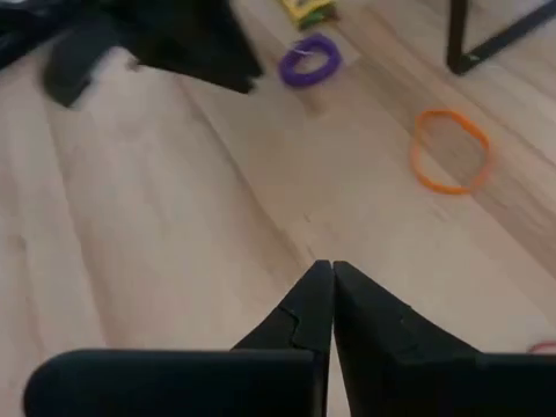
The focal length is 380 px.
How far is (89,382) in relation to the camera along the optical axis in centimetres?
3.5

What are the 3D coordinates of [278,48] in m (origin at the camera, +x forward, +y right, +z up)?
(0.336, 0.001, 0.143)

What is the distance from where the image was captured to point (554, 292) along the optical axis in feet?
0.613

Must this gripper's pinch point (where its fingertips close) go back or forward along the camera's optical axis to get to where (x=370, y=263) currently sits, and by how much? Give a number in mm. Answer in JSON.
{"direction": "forward", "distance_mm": 117}

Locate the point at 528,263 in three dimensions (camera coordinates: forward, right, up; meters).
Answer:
(0.197, 0.138, -0.030)

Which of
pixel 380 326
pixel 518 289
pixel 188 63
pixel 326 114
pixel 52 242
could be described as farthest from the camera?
pixel 52 242

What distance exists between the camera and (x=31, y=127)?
397 mm

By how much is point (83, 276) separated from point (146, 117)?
0.149m

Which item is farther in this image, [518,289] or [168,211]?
[168,211]

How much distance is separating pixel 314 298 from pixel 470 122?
0.222 metres

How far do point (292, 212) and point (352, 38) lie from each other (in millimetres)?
166

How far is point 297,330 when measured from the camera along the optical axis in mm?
64

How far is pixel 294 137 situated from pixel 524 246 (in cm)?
16.9

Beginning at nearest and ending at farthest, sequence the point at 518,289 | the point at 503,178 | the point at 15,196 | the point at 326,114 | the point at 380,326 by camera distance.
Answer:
1. the point at 380,326
2. the point at 518,289
3. the point at 503,178
4. the point at 326,114
5. the point at 15,196

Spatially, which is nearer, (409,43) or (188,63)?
(188,63)

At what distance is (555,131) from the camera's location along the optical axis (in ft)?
0.737

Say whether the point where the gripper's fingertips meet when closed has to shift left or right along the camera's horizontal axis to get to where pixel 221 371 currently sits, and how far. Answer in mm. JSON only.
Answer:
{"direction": "left", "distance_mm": 22}

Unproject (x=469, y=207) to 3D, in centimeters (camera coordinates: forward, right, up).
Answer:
(22.1, 11.7, 0.0)

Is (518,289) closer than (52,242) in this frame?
Yes

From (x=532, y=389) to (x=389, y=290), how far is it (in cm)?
19.0

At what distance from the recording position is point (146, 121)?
0.347m

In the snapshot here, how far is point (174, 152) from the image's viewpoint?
31.8cm

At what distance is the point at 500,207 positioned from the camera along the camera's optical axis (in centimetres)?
21.5

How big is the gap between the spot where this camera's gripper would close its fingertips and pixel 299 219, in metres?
0.146

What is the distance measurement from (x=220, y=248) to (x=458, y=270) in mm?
153

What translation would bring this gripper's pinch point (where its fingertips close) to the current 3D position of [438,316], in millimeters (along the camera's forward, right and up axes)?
(92, 71, -40)

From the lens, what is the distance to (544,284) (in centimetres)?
19.0
